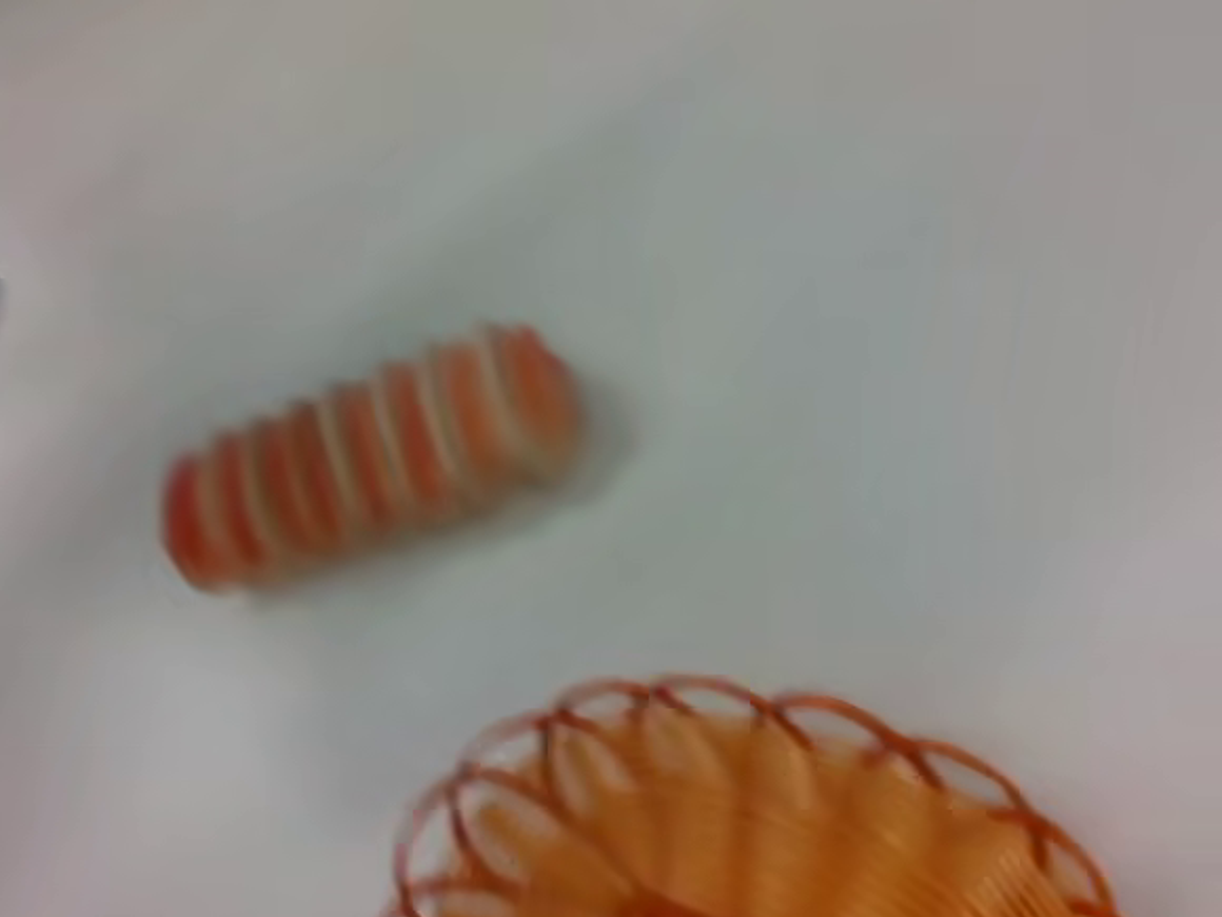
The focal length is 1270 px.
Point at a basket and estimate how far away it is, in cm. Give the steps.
Pixel: (759, 865)
Edges: (403, 844), (1077, 844)
Size in the image = 1077 − 403 = 674 px
Real size ≈ 18.6 cm
Depth = focal length × real size ÷ size in the image = 1270 × 18.6 ÷ 674 = 35.0 cm
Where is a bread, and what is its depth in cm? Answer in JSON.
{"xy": [373, 481], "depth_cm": 40.6}
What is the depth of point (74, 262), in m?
0.585
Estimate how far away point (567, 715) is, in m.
0.361
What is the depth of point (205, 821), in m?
0.413
